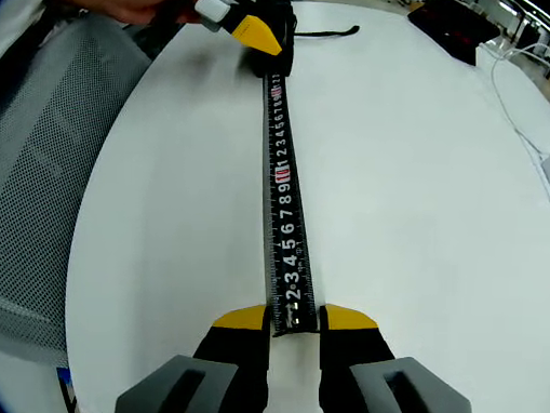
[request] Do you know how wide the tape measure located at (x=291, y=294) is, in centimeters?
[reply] about 2.5 cm
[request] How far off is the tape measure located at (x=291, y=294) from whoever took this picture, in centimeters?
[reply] about 11.7 cm
